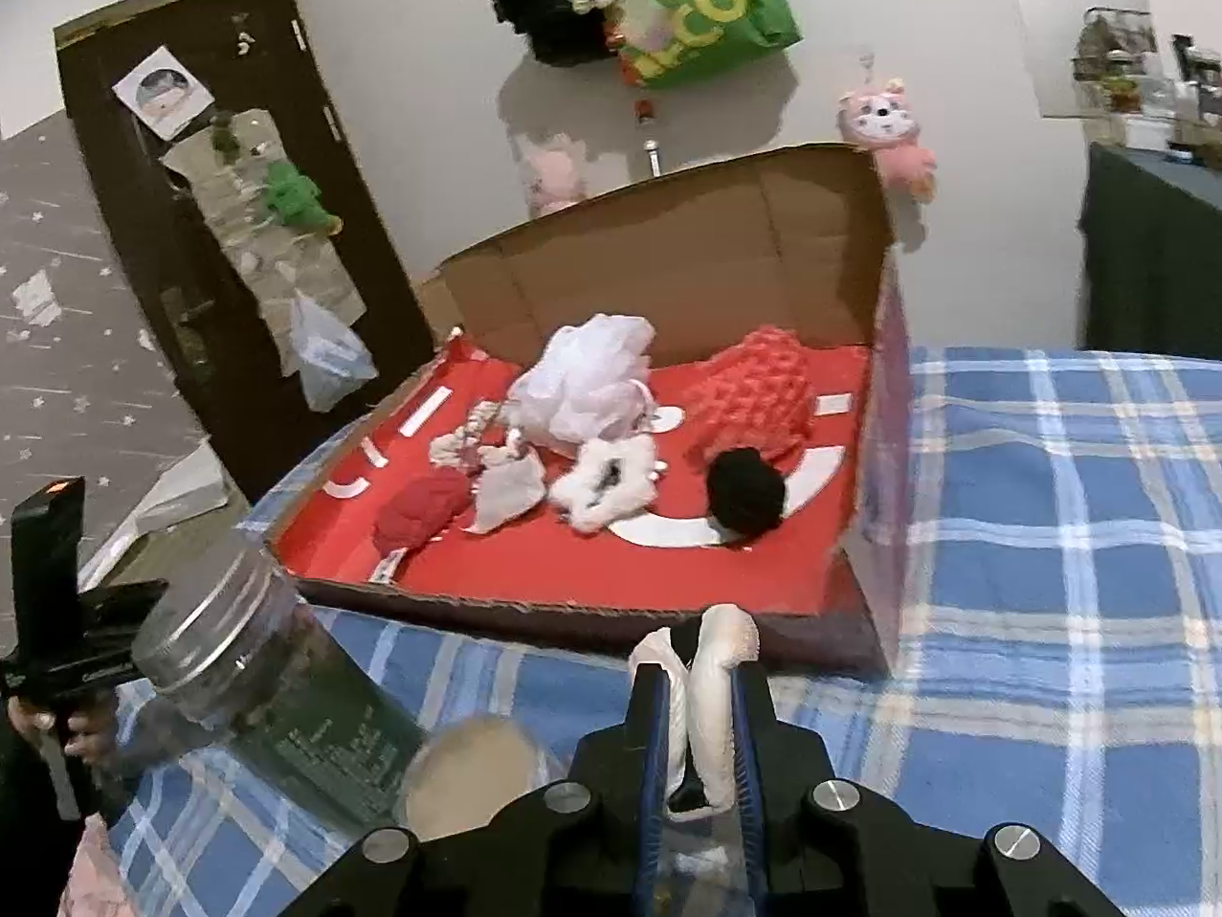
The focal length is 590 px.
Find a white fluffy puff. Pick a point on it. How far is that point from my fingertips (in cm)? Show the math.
Where the fingertips would meet: at (699, 692), depth ≈ 12.9 cm
White fluffy puff: at (585, 492), depth ≈ 30.9 cm
Ahead = object depth − fingertip depth = 30.9 − 12.9 = 18.0 cm
Right of the fingertips ≈ -5.9 cm
Down from the fingertips ≈ -5.6 cm
Total distance = √(ahead² + right² + down²) = √(18.0² + (-5.9)² + (-5.6)²) = 19.8 cm
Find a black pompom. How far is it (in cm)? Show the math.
Position in the image: (744, 492)
Opposite edges: (745, 448), (745, 537)
Span in the image = 537 − 448 = 89 px
Physical span ≈ 3.9 cm
Distance = focal length × physical span ÷ span in the image = 590 × 3.9 ÷ 89 = 25.9 cm
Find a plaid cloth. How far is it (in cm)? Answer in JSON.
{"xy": [1180, 652], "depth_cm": 14.9}
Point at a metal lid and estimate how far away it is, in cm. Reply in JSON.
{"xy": [212, 595], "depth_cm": 11.9}
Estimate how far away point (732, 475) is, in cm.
25.1
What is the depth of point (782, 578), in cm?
23.7
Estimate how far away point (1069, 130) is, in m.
0.78
